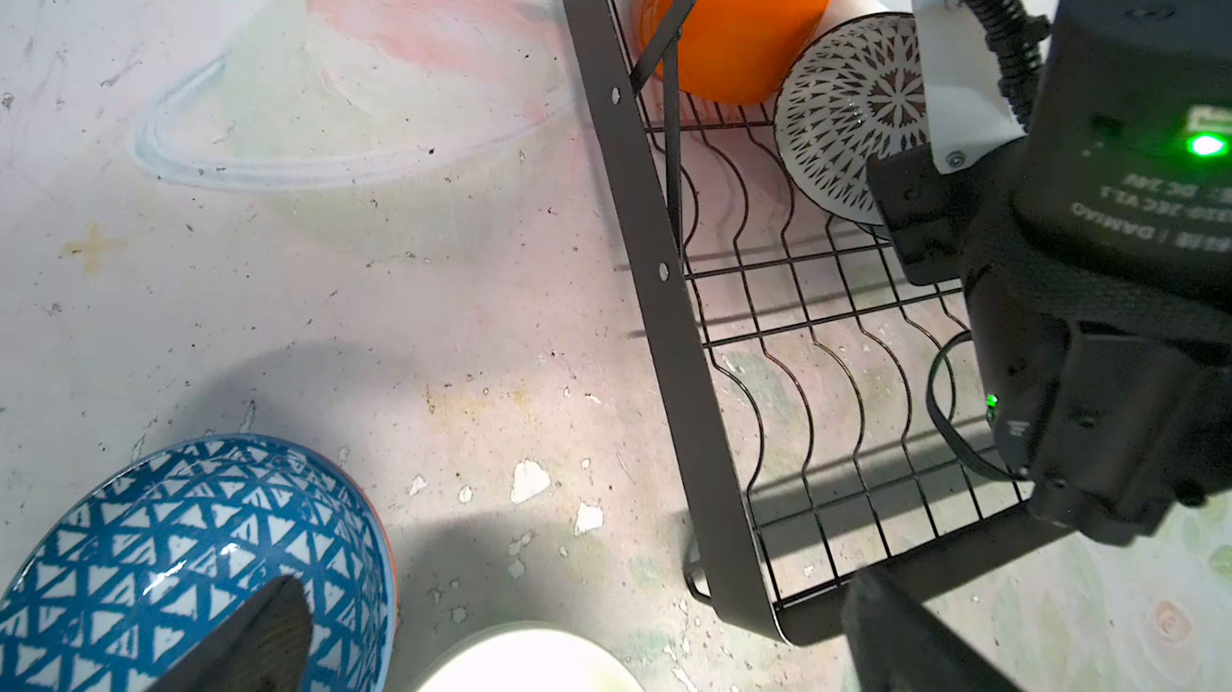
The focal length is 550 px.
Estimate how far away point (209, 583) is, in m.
0.212
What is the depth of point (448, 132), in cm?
32.4
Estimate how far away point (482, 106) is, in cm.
33.7
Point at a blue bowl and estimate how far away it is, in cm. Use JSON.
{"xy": [225, 512], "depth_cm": 21.3}
